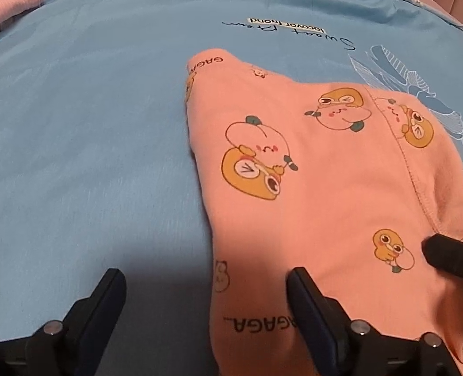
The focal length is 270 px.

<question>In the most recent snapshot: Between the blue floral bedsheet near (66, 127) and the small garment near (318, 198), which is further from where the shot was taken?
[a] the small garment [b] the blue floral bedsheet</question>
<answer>[b]</answer>
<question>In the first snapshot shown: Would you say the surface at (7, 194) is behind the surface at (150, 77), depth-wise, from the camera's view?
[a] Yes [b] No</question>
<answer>[b]</answer>
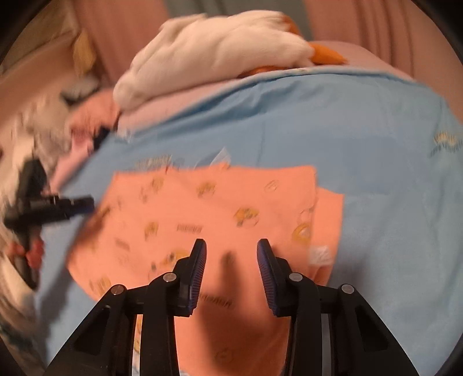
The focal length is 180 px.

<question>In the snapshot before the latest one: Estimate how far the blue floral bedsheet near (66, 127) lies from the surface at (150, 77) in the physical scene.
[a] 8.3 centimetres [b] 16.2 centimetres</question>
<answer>[a]</answer>
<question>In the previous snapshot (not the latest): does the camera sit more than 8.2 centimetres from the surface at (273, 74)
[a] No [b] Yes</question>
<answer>[b]</answer>
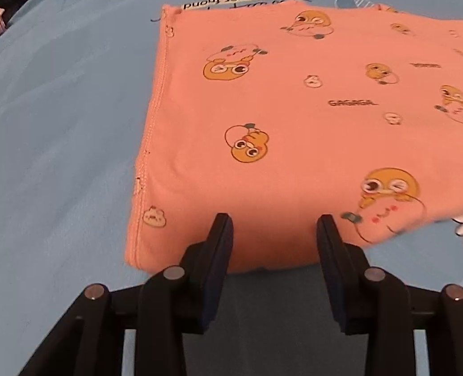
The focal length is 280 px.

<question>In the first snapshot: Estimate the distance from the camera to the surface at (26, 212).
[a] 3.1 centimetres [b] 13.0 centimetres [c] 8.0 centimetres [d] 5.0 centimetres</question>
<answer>[b]</answer>
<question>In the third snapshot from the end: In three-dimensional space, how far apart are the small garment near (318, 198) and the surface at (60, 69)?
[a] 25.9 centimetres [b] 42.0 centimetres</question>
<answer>[a]</answer>
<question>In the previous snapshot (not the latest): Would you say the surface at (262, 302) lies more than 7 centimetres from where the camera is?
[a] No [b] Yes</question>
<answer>[b]</answer>
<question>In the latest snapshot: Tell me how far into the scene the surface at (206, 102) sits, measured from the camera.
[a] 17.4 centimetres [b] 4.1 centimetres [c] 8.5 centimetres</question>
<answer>[a]</answer>
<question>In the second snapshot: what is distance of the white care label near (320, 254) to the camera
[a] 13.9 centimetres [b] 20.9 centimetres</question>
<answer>[a]</answer>
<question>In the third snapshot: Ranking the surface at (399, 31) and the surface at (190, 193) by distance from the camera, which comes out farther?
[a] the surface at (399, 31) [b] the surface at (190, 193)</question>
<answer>[a]</answer>
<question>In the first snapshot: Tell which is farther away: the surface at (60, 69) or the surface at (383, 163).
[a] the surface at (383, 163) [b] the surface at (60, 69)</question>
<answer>[b]</answer>
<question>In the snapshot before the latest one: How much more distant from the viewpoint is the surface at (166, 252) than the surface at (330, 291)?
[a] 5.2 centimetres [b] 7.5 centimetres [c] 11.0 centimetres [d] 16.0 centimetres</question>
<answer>[c]</answer>
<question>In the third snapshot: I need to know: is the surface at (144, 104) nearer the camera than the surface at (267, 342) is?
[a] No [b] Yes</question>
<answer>[a]</answer>
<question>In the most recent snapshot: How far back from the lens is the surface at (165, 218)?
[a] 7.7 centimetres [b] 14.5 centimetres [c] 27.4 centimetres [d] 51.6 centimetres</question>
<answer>[b]</answer>
